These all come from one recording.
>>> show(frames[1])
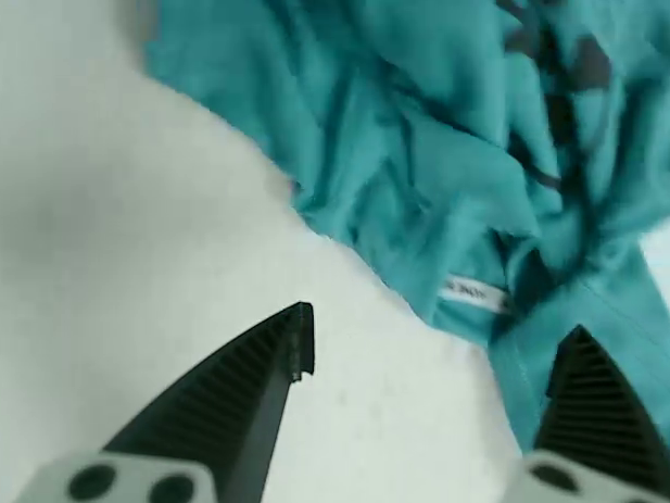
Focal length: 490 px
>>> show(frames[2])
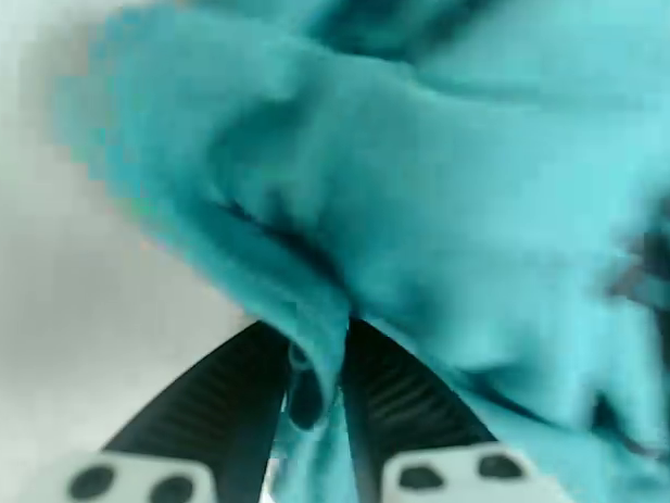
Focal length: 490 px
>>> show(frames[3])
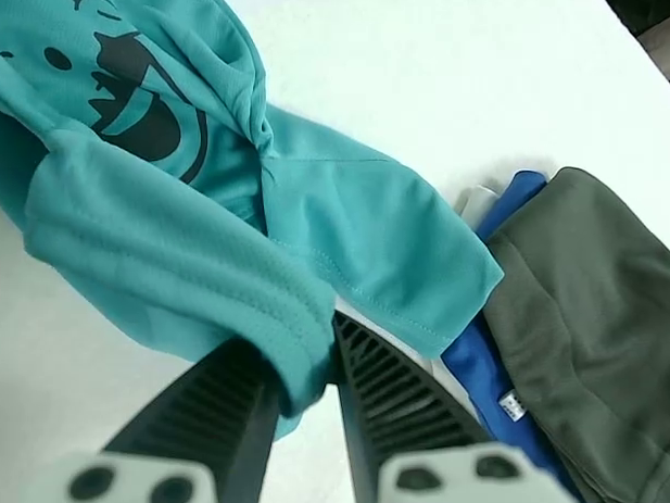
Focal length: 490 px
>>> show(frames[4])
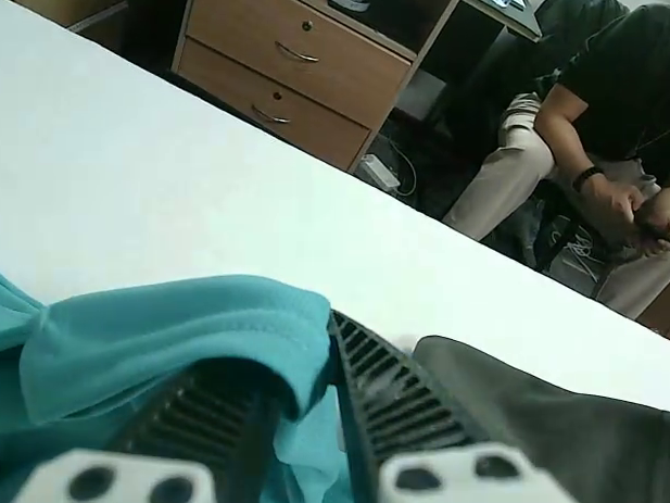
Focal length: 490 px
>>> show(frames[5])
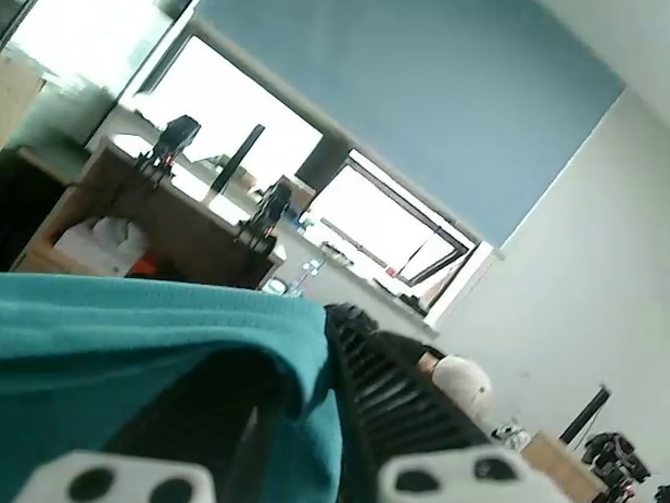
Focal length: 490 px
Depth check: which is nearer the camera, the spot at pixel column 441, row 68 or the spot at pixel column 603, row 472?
The spot at pixel column 603, row 472 sits closer.

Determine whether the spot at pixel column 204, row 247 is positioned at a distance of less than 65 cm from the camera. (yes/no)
No

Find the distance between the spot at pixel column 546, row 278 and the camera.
About 239.5 cm.

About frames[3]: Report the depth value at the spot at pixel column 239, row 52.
The camera is 22.5 cm from the spot at pixel column 239, row 52.

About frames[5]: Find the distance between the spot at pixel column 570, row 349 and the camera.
Depth: 244.4 cm.

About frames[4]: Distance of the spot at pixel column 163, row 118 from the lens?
40.6 cm, roughly.

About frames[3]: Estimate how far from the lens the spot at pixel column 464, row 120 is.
30.8 cm from the camera.

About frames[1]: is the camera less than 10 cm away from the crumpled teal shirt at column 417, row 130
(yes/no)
No

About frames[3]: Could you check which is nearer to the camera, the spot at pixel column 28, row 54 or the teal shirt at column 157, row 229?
That would be the teal shirt at column 157, row 229.

